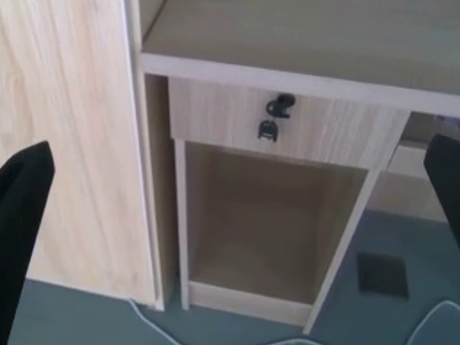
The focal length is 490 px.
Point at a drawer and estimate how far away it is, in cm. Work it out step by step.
Pixel: (340, 132)
Edges: (171, 110), (397, 140)
Apparent span = sqrt((397 - 171)**2 + (140 - 110)**2) = 228 px
True span ~ 28.1 cm
Distance from the camera = focal length * true span / apparent span = 490 * 28.1 / 228 = 60.4 cm
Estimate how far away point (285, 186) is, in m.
1.126
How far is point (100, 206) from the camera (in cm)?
78.6
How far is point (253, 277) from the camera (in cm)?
98.7
